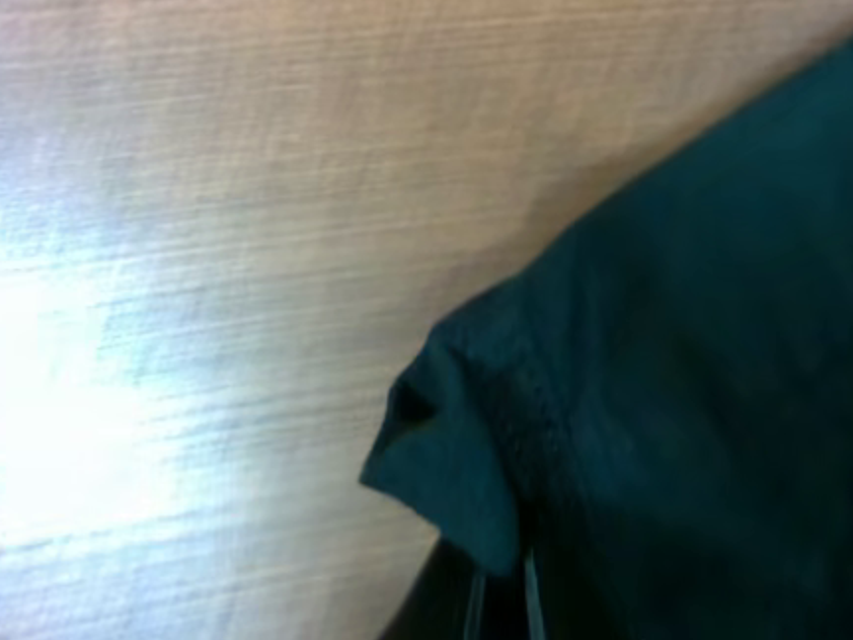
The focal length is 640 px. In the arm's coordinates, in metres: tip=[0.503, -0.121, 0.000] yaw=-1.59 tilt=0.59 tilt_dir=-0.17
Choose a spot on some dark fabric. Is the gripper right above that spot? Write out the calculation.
Dark fabric: at (790, 396)
Where the gripper would land: (500, 515)
Gap right in the image ≈ 0.053 m
Gap up in the image ≈ 0.020 m
Image right, in the arm's axes = (cos(yaw), sin(yaw)) = (cos(-1.59), sin(-1.59)) = (-0.019, -1.000)
Image up, in the arm's axes = (-sin(yaw), cos(yaw)) = (1.000, -0.019)
Move = gap right × image right + gap up × image up = 0.053 × (-0.019, -1.000) + 0.020 × (1.000, -0.019) = (0.019, -0.053) m
Goal = tip + move = (0.503, -0.121) + (0.019, -0.053) = (0.522, -0.174) m
Distance to move = √(0.019² + (-0.053)²) = 0.056 m
Lined up (within 0.02 m)? 0.056 ≥ 0.02, so no
